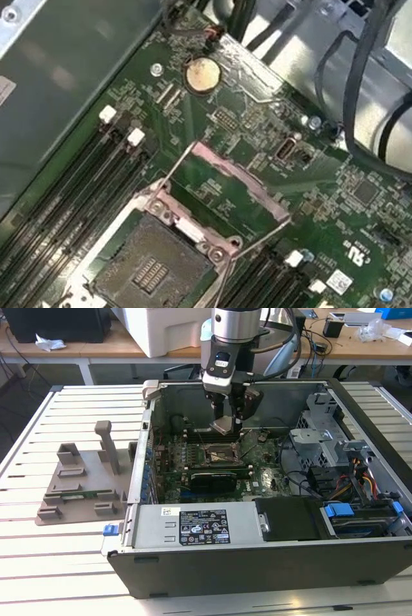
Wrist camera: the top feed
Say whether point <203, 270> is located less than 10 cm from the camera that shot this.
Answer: No.
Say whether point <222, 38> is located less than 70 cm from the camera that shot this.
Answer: Yes.
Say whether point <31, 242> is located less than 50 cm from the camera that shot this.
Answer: Yes.
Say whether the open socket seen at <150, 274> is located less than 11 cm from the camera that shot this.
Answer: No.
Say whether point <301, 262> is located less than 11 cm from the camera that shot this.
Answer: No.
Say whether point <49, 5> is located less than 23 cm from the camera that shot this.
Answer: Yes.
